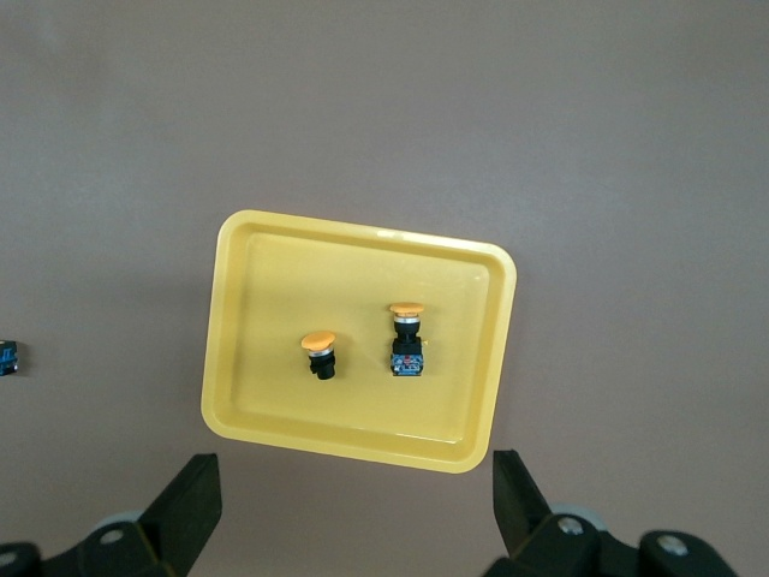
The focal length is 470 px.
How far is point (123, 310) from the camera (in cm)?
55.7
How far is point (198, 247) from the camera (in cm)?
54.6
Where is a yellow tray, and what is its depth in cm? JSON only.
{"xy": [294, 277], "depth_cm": 54.4}
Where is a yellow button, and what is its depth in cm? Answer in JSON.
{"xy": [316, 341], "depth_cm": 52.0}
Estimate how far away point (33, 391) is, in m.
0.57
